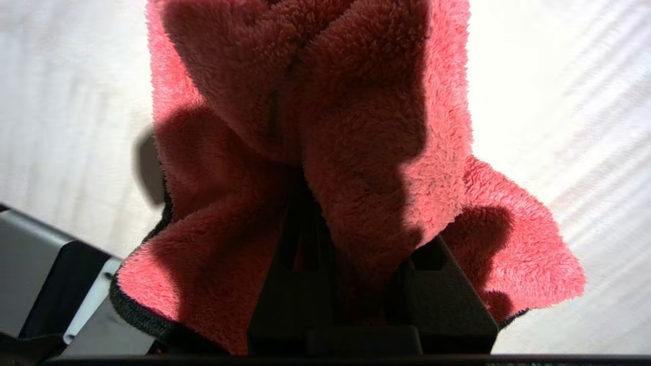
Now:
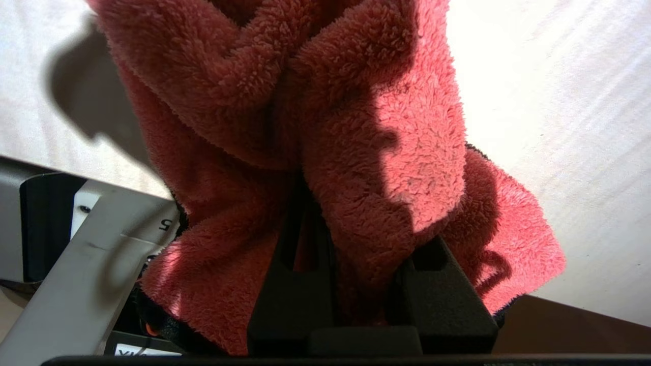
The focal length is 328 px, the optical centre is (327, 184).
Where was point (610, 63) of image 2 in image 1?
[614, 264]
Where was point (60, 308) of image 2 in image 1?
out of view
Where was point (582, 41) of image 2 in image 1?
[593, 245]
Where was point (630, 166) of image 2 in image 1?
[633, 347]
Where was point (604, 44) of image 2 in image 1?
[610, 250]
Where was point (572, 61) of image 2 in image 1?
[585, 257]
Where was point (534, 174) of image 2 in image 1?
[548, 338]
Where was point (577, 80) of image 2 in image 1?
[589, 271]
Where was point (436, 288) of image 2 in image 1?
on the gripper
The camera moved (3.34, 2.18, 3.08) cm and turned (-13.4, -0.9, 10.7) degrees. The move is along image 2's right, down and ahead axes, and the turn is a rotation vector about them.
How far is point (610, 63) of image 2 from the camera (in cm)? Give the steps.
Match in image 1: (614, 264)
Lens distortion: small
With the camera's turn undone = (614, 264) rotated by (13.4, 0.9, -10.7) degrees = (623, 132)
Shift in y = 132 - 63 = 69 px
Pixels from centre = 132 - 184 = -52 px
Depth = (focal length * move down - pixels from centre * move ahead) / shift = (328 * 2.18 - (-52) * 3.08) / 69 = (715.04 - (-160.16)) / 69 = 875.2 / 69 = 12.7 cm
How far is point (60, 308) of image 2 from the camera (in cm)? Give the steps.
Match in image 1: out of view, so can't triangulate
Depth ~ 19.8 cm
